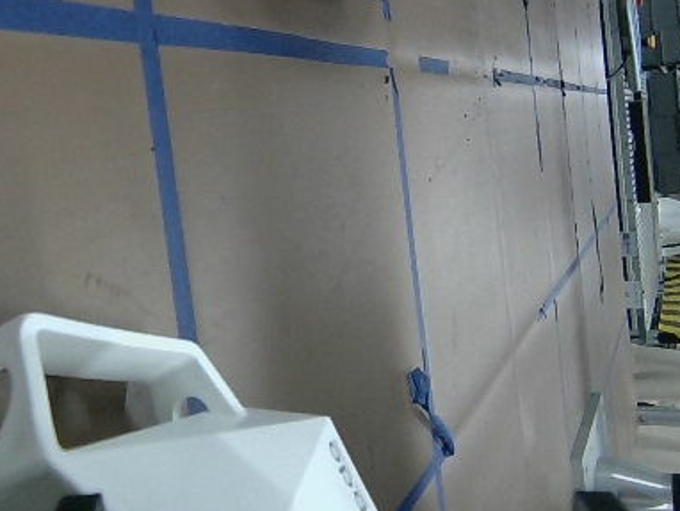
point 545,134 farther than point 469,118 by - 35.1 centimetres
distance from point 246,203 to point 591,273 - 111.9 centimetres
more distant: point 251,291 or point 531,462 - point 531,462
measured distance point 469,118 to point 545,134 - 38.1 centimetres
